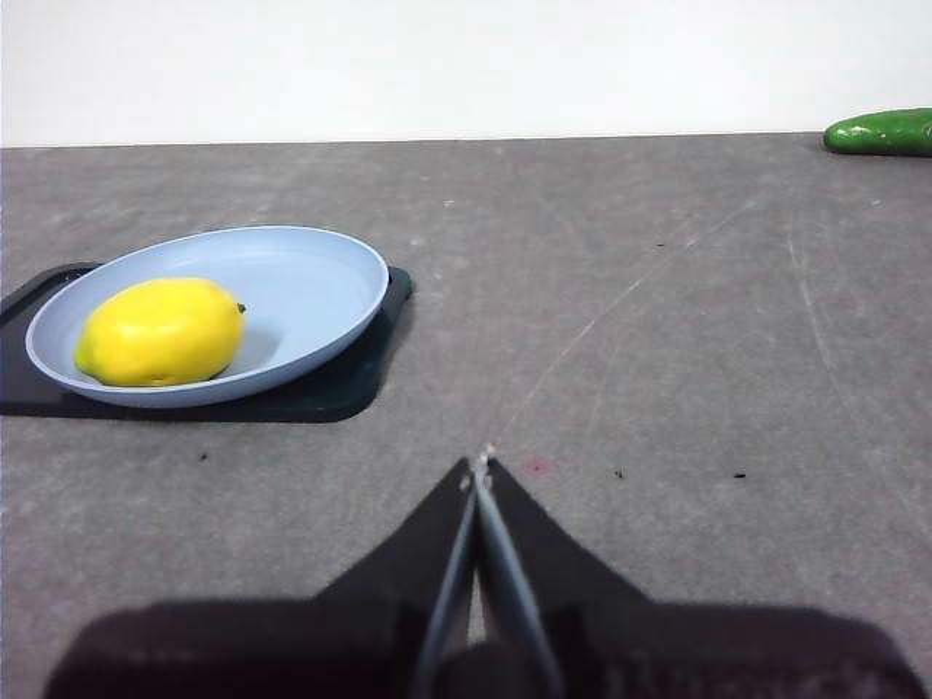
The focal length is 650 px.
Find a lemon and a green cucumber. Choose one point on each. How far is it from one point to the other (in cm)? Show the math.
Lemon: at (163, 331), depth ≈ 31.3 cm
Green cucumber: at (900, 131), depth ≈ 59.9 cm
Gap in the image plane ≈ 56.6 cm
Depth gap = 59.9 - 31.3 = 28.6 cm
Straight-line distance = √(gap in the image plane² + depth gap²) = √(56.6² + 28.6²) = 63.4 cm
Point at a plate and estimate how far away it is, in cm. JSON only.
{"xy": [309, 284], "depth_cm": 43.0}
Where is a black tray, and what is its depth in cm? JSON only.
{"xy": [341, 386], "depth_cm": 34.3}
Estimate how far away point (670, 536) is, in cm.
26.2
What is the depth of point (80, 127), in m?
0.762
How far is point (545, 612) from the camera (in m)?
0.074
